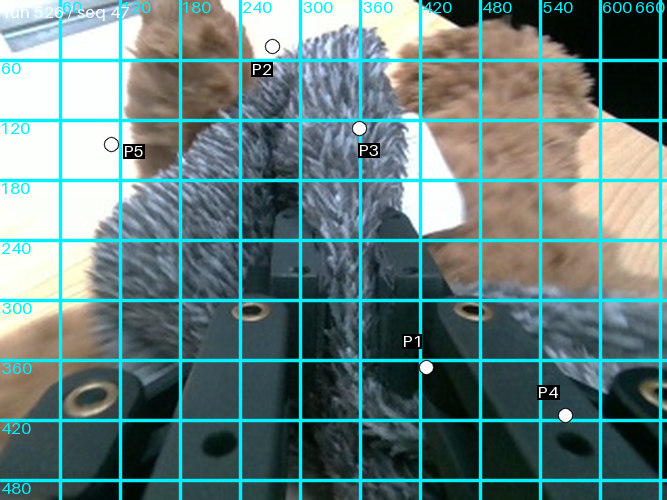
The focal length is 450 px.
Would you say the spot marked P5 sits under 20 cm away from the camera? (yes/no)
no
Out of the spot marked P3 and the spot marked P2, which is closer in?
the spot marked P3
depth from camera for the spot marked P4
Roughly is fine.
6 cm
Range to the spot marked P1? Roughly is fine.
8 cm
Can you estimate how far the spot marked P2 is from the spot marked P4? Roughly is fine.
38 cm
